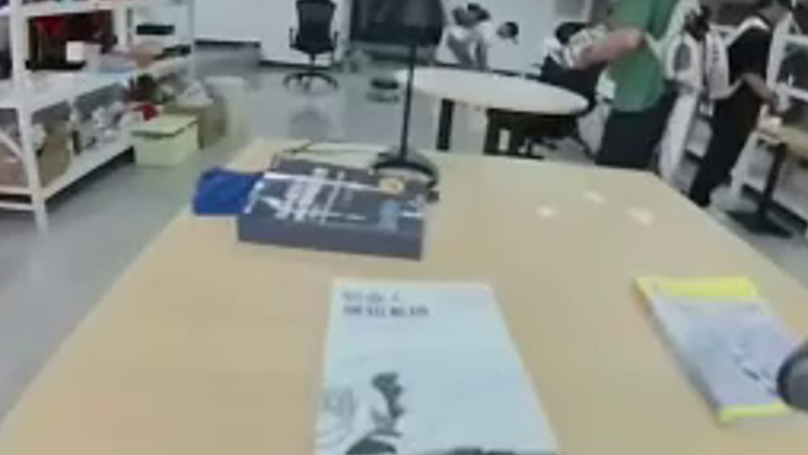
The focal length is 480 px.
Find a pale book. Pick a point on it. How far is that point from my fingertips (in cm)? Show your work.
Where the fingertips would meet: pixel (505, 438), depth ~ 11.0 cm
Pale book: pixel (424, 370), depth ~ 43.7 cm
Ahead = object depth - fingertip depth = 43.7 - 11.0 = 32.7 cm
Right of the fingertips ~ -5.3 cm
Down from the fingertips ~ 9.1 cm
Total distance = sqrt(ahead**2 + right**2 + down**2) = sqrt(32.7**2 + (-5.3)**2 + 9.1**2) = 34.4 cm
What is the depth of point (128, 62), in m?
2.471
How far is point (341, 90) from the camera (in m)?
5.529
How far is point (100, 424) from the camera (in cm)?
30.9
